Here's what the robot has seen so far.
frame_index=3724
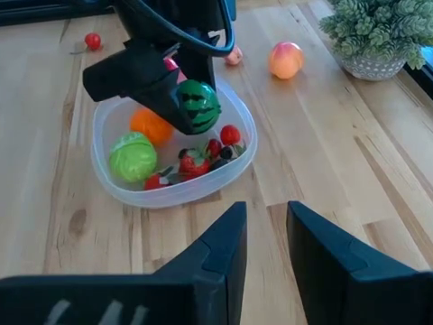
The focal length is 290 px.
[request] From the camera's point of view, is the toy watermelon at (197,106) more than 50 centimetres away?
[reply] No.
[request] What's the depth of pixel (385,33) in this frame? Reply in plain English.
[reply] The camera sees pixel (385,33) at a depth of 33 centimetres.
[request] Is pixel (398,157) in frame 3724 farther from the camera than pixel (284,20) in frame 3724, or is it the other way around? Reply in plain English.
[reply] Out of pixel (398,157) in frame 3724 and pixel (284,20) in frame 3724, the one further from the camera is pixel (284,20) in frame 3724.
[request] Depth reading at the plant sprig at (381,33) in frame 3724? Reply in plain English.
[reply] From the lens, the plant sprig at (381,33) in frame 3724 is about 34 centimetres away.
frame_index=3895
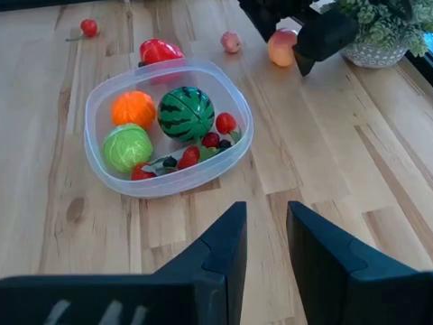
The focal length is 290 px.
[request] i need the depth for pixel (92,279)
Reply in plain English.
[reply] Pixel (92,279) has a depth from the camera of 4 centimetres.
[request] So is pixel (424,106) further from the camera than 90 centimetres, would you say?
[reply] No.
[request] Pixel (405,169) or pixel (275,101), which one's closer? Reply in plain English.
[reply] Of pixel (275,101) and pixel (405,169), the lower depth value goes to pixel (405,169).
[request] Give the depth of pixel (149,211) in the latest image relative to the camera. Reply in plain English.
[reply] Pixel (149,211) in the latest image is at a depth of 31 centimetres.
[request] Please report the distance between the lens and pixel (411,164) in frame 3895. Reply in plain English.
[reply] Seen from the camera, pixel (411,164) in frame 3895 lies at a depth of 32 centimetres.
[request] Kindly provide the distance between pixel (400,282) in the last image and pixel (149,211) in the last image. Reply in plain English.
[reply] As the crow flies, pixel (400,282) in the last image to pixel (149,211) in the last image is 29 centimetres.
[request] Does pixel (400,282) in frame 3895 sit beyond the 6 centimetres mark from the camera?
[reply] No.
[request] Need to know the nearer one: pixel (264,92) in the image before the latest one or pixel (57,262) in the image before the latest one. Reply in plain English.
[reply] Of pixel (264,92) in the image before the latest one and pixel (57,262) in the image before the latest one, the camera is closer to pixel (57,262) in the image before the latest one.
